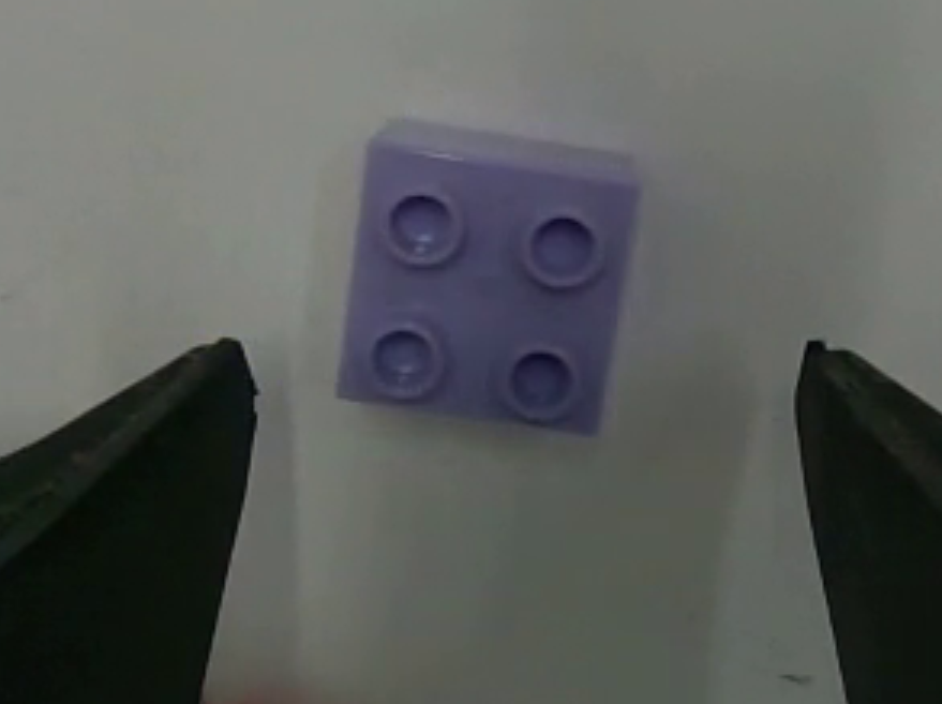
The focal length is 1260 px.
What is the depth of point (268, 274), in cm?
16.4
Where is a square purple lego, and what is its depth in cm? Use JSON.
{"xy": [490, 255], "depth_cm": 14.3}
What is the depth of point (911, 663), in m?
0.103
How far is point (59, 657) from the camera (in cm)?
9.6
